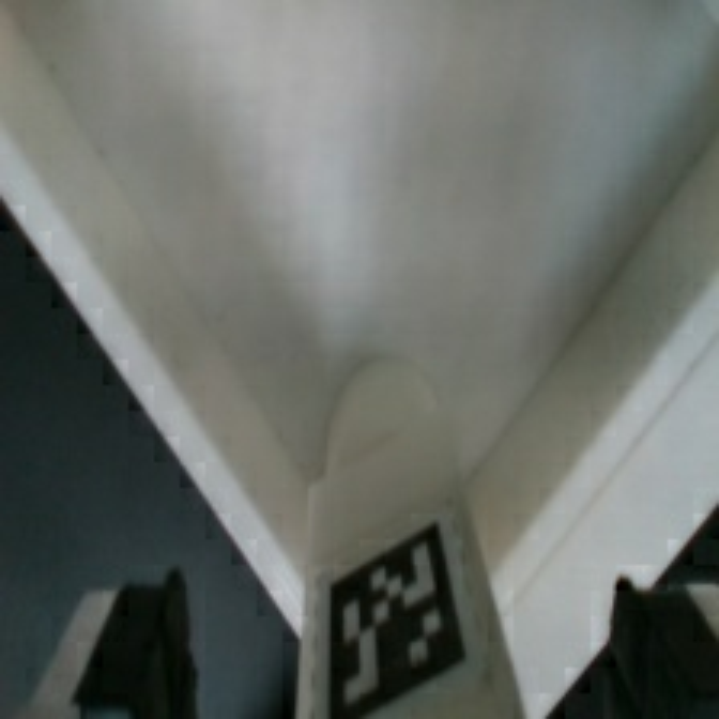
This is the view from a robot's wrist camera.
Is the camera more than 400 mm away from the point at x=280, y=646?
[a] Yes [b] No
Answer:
b
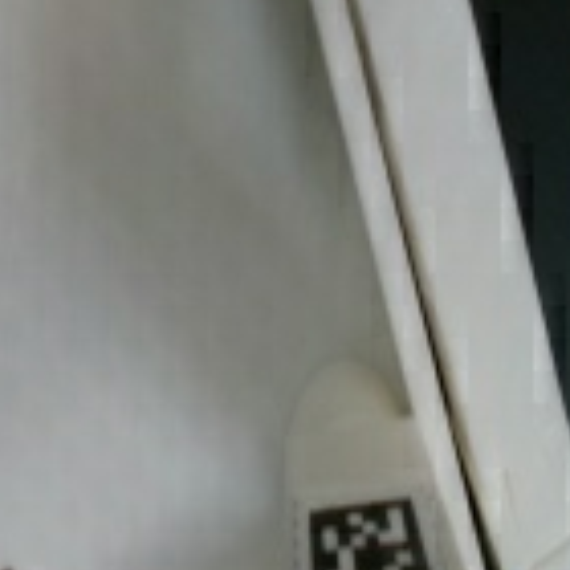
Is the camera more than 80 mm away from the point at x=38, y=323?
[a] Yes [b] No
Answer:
a
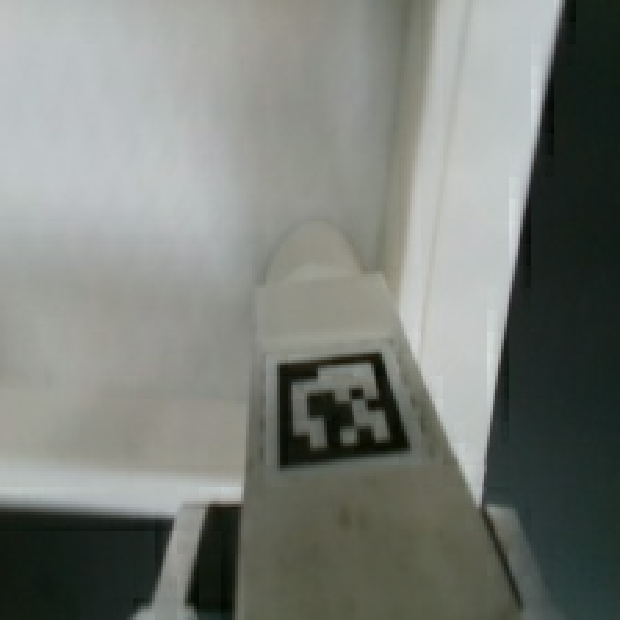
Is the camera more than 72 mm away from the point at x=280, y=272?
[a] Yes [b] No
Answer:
a
